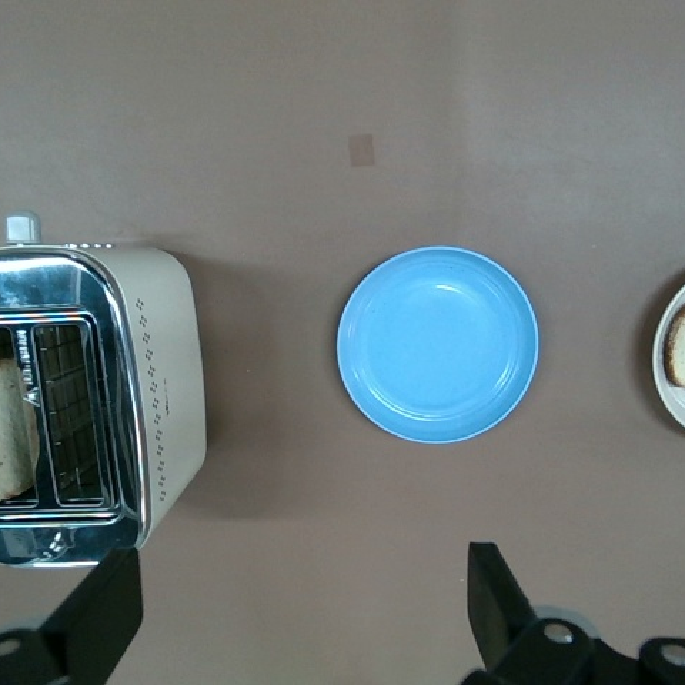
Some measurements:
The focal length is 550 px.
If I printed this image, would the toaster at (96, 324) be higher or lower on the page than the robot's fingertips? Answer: Higher.
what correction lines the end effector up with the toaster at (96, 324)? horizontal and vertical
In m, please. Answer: Left: 0.165 meters, up: 0.059 meters.
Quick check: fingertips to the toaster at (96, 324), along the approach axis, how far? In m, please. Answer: Roughly 0.232 meters.
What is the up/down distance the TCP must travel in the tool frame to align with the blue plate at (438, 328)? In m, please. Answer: Up: 0.047 meters.
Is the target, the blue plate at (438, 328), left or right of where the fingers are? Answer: Right.
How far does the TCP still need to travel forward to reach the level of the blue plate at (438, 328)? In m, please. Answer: Roughly 0.400 meters.
